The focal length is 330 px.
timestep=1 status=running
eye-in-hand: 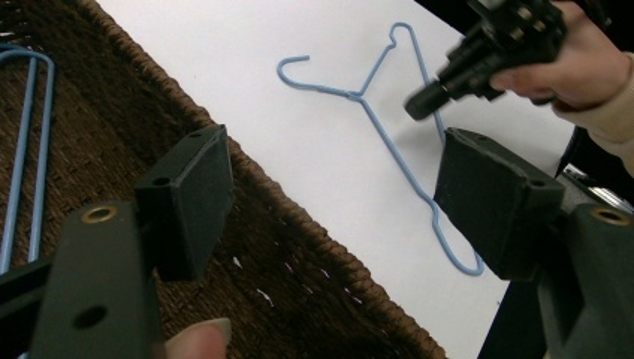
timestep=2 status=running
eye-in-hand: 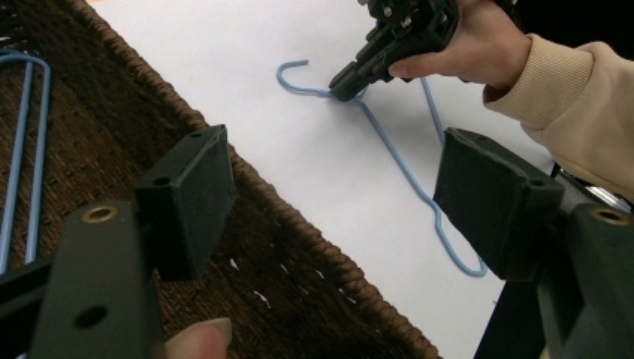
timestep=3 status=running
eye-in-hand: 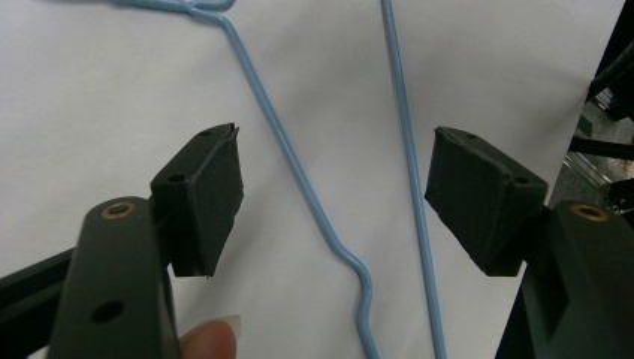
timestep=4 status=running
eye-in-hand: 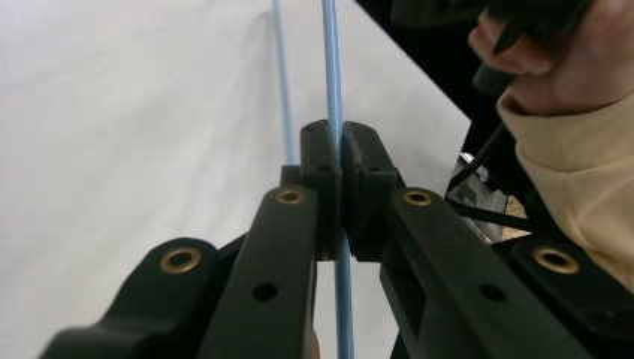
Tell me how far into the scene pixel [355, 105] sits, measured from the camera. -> I'd say 32.6 cm.
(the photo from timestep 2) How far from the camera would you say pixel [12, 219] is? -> 20.5 cm from the camera.
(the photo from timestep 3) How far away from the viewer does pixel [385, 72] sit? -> The depth is 19.5 cm.
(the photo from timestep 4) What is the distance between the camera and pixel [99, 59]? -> 20.9 cm from the camera.
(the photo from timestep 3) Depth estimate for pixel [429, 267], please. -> Its depth is about 16.7 cm.
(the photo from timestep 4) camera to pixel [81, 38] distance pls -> I'd say 20.8 cm.
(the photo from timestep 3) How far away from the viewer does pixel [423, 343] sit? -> That's 15.5 cm.
